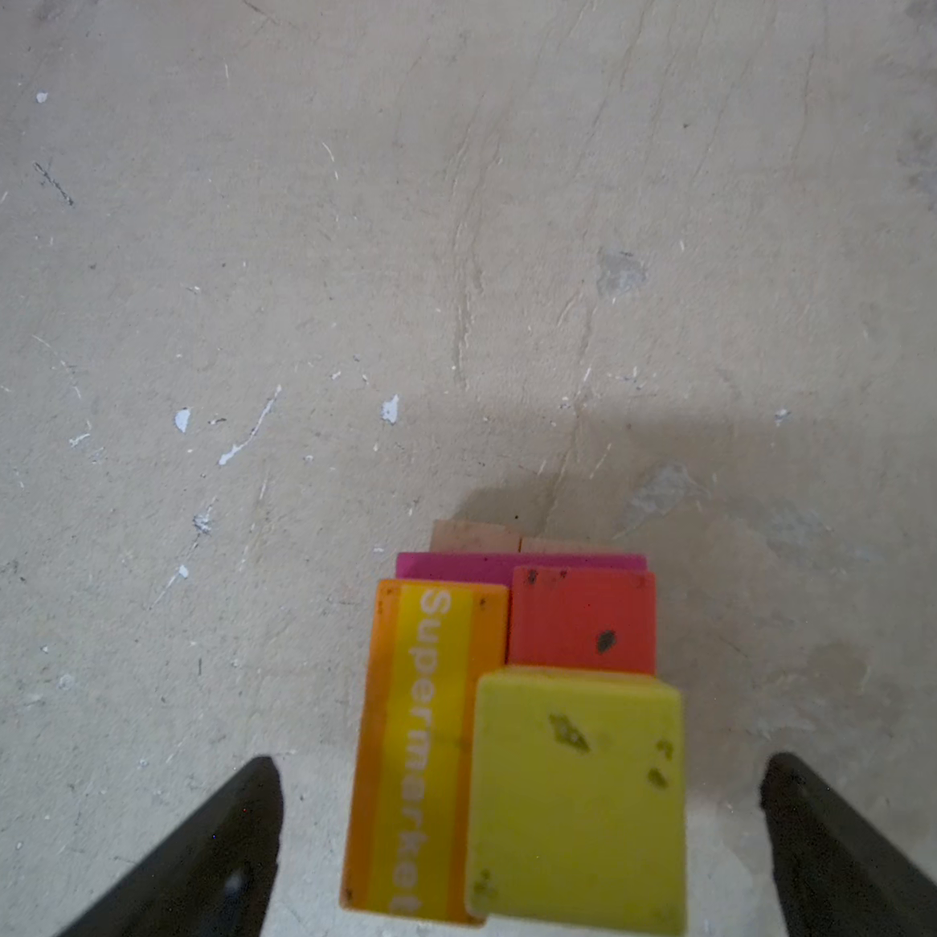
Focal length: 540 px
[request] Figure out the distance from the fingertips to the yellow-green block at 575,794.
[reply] 2.3 cm
